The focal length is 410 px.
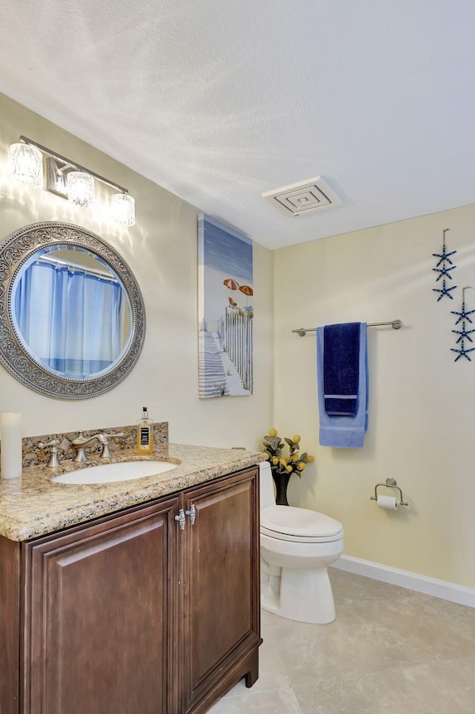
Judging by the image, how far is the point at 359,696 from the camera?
1.56 meters

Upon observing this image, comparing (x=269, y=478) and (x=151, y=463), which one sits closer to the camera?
(x=151, y=463)

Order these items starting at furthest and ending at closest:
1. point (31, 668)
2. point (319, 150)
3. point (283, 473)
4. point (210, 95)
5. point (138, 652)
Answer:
point (283, 473) → point (319, 150) → point (210, 95) → point (138, 652) → point (31, 668)

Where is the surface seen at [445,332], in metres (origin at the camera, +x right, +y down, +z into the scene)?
(1.23, -0.14, 2.40)

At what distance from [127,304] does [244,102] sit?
38.0 inches

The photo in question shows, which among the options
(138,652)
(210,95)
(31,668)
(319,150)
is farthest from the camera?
(319,150)

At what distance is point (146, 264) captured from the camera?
80.1 inches

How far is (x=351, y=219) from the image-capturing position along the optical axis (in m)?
2.55

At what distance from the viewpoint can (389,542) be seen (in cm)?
252

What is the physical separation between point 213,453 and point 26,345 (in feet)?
2.74

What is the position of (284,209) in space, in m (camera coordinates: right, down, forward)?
(0.28, -0.86, 2.39)

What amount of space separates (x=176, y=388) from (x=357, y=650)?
4.94 ft

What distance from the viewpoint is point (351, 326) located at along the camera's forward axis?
2.64 metres

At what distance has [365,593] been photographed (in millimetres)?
2369

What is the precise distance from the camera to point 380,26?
1218 millimetres

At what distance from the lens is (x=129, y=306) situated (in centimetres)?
192

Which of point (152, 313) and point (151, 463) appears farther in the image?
point (152, 313)

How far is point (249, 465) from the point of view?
1.60 metres

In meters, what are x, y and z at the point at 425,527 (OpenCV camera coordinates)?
(1.12, 1.01, 2.40)

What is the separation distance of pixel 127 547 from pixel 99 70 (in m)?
1.52

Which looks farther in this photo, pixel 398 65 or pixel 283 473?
pixel 283 473

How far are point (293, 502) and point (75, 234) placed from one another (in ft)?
7.45

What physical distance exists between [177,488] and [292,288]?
2056 millimetres
